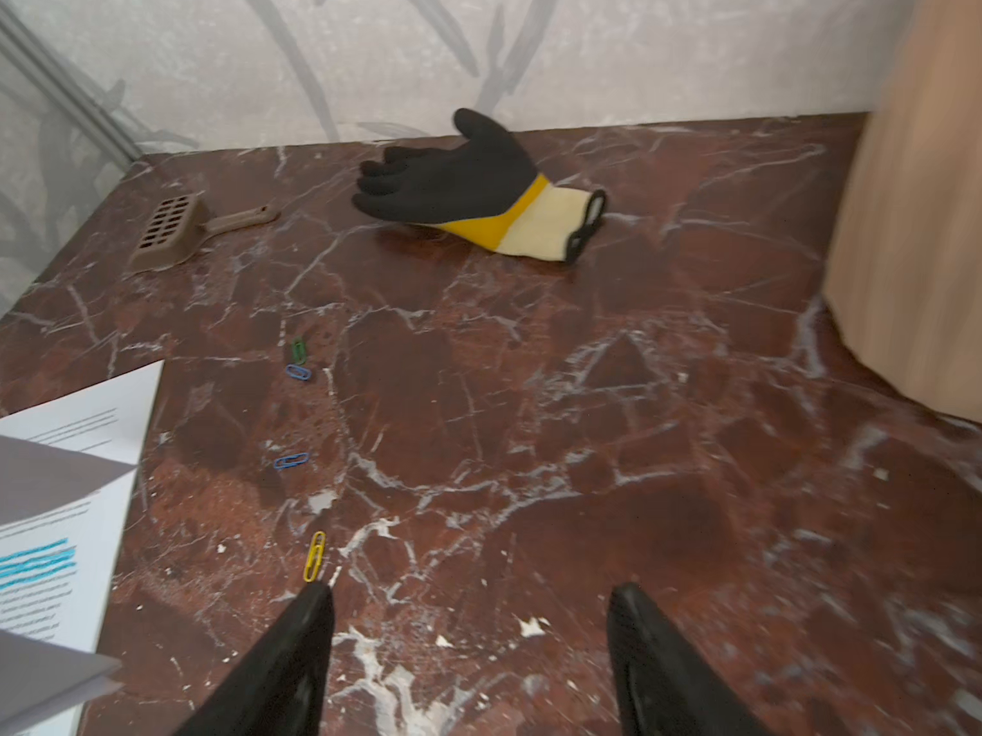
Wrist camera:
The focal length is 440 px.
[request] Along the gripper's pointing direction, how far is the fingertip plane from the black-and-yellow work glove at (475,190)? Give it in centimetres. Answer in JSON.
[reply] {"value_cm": 32.6}
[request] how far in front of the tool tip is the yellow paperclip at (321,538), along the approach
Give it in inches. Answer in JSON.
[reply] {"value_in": 5.7}
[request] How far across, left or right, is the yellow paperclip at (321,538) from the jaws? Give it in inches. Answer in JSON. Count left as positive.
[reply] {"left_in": 3.9}
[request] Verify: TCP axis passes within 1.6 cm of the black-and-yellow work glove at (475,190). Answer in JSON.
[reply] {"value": false}
